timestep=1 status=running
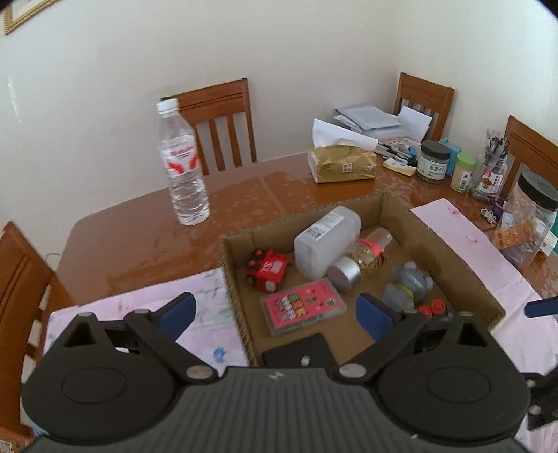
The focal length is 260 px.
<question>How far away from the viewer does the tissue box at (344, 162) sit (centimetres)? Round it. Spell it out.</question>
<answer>Forty-nine centimetres.</answer>
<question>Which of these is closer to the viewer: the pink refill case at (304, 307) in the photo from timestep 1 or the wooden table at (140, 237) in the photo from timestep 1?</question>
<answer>The pink refill case.</answer>
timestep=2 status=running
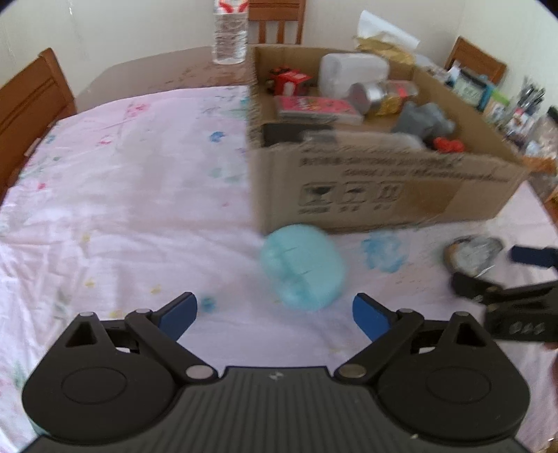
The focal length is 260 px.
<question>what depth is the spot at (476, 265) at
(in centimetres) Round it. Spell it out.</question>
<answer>Seventeen centimetres.</answer>
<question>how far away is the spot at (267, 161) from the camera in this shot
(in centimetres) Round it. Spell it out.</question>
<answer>Thirteen centimetres.</answer>
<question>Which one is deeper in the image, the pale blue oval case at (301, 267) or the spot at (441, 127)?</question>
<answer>The spot at (441, 127).</answer>
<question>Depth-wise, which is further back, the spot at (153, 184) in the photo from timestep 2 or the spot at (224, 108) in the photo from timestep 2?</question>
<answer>The spot at (224, 108) in the photo from timestep 2.</answer>
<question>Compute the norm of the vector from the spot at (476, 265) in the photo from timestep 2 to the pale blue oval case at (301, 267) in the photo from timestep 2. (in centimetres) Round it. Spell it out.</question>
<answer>Sixteen centimetres.</answer>
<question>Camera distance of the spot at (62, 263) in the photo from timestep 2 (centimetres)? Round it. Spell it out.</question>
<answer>Fifteen centimetres.</answer>
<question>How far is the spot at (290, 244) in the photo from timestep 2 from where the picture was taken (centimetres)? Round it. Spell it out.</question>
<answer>Sixteen centimetres.</answer>
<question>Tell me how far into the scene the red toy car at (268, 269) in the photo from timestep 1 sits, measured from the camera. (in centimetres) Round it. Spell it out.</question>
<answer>Thirty centimetres.</answer>
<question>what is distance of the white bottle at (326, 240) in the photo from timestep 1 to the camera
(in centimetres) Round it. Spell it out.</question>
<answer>Twenty-nine centimetres.</answer>
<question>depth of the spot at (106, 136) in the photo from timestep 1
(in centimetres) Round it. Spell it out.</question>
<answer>Ninety-three centimetres.</answer>
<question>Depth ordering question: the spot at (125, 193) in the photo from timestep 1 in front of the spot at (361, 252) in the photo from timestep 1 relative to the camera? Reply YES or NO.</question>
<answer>NO.</answer>
